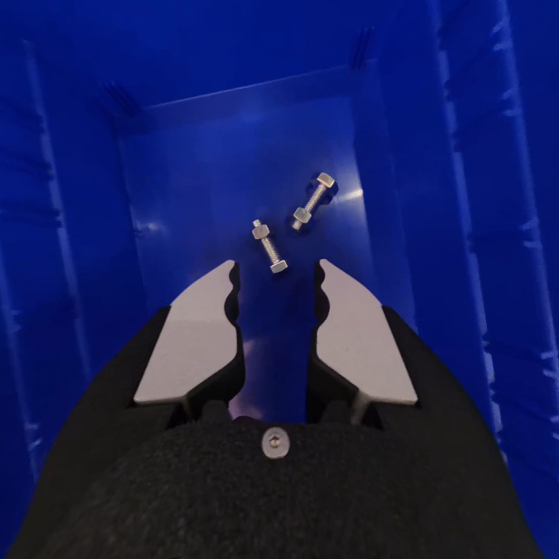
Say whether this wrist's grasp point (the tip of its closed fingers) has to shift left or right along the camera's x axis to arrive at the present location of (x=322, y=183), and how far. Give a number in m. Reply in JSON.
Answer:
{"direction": "right", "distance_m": 0.028}

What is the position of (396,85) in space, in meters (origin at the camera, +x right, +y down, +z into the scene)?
(0.070, -0.115, 0.140)

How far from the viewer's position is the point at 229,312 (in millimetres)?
95

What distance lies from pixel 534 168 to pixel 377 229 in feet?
0.267

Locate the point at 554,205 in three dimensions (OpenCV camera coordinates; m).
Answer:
(0.089, -0.024, 0.076)

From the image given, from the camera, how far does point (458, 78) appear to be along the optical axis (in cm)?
10.1

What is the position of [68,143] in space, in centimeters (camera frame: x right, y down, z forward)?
(-11.5, -7.4, 12.8)

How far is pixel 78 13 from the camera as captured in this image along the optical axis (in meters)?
0.109

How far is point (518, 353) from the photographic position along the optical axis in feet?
0.309

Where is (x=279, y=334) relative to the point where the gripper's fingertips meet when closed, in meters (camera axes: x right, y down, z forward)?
(0.001, 0.047, 0.020)

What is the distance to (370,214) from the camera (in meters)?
0.158

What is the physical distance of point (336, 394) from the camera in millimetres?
68

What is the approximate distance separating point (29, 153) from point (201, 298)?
10.8 centimetres

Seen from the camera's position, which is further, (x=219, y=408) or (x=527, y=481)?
(x=527, y=481)

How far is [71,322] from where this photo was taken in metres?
0.116

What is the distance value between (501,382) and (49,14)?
0.865 ft

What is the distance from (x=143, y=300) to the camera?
0.164 m

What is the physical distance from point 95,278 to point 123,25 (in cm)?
12.9

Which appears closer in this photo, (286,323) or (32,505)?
(32,505)

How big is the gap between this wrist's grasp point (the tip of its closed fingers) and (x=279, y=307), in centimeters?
3.5

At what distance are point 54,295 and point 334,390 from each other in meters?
0.132

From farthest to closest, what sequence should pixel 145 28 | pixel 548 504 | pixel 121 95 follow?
pixel 121 95, pixel 145 28, pixel 548 504

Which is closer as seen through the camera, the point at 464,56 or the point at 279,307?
the point at 464,56

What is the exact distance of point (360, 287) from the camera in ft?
0.339

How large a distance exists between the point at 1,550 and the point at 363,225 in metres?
0.217

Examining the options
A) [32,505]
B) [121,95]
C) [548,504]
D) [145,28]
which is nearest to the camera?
[32,505]

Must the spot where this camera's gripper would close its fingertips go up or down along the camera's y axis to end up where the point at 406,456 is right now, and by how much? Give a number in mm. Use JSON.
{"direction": "down", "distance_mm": 45}
